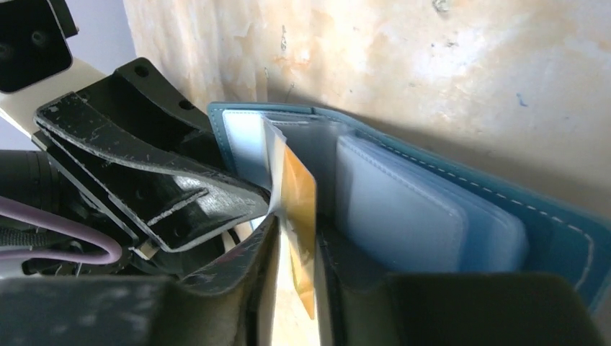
Question: How far is the card holder near x=447, y=216 from where the fingertips are? Report lengths in inches. A rough figure will do. Leave out the unit.
Answer: 3

Question: What's the fingertip-to-target distance if the target is the tan-yellow credit card near x=299, y=205? Report lengths in inches. A rough figure will do. Leave out the unit.
Answer: 1

